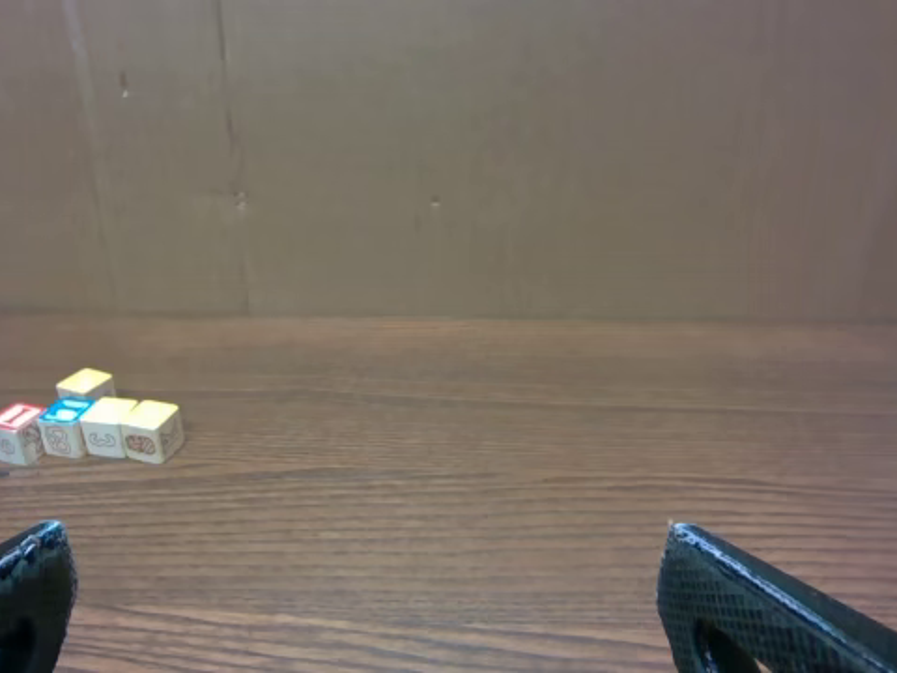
Taking the red-and-white cube at <14, 432> as reference, does the pale yellow wooden cube at <154, 432> lie to the right or left of it in the picture?
1) right
2) left
1) right
Is the pale yellow wooden cube at <154, 432> thinner than 5.7 cm in width?
1) Yes
2) No
1) Yes
